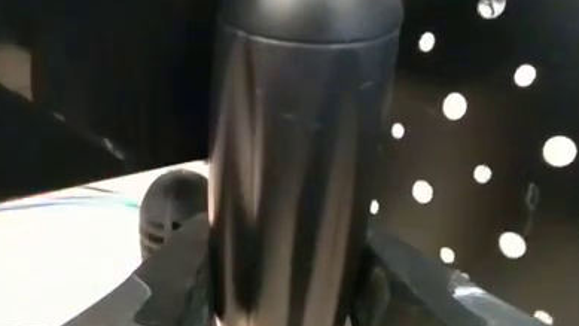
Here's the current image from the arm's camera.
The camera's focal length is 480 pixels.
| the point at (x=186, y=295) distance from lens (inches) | 2.6 |
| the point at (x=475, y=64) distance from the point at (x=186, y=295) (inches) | 3.5 |
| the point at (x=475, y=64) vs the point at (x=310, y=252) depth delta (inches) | 1.6 |
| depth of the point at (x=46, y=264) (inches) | 14.3 |
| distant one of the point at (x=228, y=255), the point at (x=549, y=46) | point at (x=549, y=46) |
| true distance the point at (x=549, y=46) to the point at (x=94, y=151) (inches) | 3.8 |
